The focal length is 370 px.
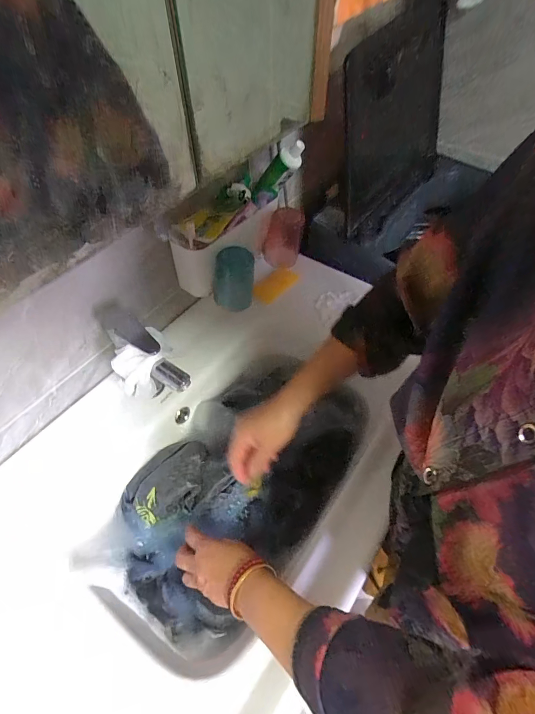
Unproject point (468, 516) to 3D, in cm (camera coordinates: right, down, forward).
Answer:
(14.4, 11.4, 26.2)

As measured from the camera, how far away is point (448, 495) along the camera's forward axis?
0.27 metres

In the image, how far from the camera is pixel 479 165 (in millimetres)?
983

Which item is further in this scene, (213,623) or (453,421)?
(213,623)

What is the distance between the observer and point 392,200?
2.754 ft

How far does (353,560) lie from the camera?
1.430 feet

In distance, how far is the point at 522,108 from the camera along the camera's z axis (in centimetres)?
93.2

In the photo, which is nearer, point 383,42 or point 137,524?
point 137,524

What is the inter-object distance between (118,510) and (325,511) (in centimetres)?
30.3

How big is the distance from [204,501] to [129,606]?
149 millimetres

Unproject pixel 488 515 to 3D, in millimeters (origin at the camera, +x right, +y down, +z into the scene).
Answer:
(153, 109, 253)

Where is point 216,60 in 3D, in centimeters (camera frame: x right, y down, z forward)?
(-4.8, -28.2, 35.0)

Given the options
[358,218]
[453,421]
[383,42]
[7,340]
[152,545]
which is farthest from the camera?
[358,218]

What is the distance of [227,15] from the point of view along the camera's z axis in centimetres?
30.1

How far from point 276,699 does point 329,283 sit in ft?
2.05

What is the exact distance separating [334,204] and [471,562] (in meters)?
0.72

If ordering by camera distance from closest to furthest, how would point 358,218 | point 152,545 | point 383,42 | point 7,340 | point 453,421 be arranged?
point 453,421 → point 7,340 → point 152,545 → point 383,42 → point 358,218

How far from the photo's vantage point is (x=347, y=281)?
740 mm

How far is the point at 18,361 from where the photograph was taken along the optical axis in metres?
0.46

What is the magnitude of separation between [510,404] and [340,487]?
0.34 metres

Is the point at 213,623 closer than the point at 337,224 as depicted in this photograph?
Yes

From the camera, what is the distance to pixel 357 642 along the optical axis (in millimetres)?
285

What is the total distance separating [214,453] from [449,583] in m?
0.39
